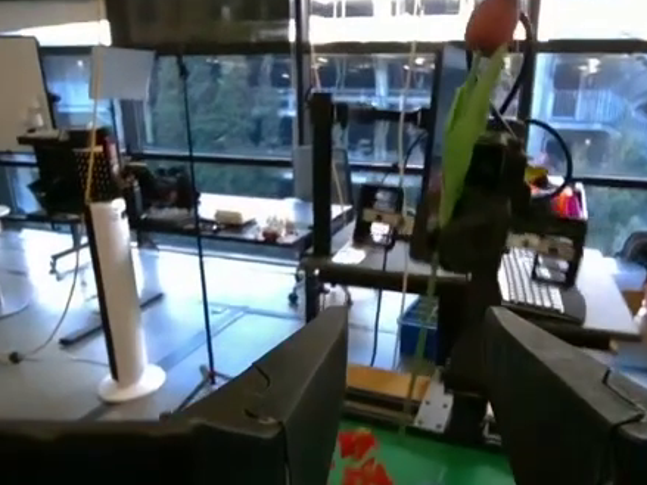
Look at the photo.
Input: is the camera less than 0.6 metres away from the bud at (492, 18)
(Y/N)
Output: Y
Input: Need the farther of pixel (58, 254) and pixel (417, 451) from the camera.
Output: pixel (58, 254)
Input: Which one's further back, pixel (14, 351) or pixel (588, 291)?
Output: pixel (14, 351)
